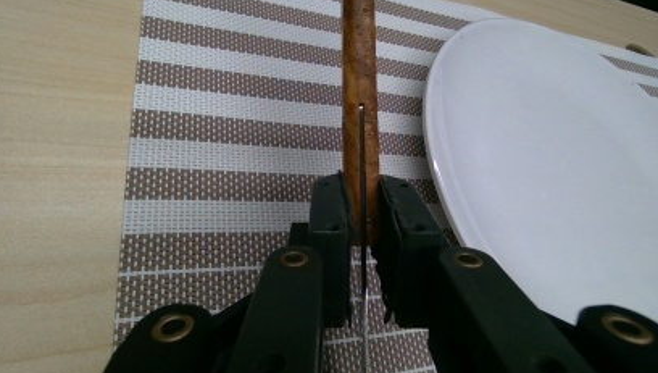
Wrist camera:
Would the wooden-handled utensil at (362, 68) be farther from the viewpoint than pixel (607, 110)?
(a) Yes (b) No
(b)
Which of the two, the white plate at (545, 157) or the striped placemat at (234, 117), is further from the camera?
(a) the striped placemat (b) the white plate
(b)
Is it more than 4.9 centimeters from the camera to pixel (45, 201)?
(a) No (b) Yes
(b)
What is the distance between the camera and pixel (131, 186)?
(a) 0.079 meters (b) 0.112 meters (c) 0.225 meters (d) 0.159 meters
(b)
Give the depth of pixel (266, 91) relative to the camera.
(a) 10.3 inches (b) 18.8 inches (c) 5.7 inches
(c)
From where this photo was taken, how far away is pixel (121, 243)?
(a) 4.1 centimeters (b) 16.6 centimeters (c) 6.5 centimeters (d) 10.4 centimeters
(d)
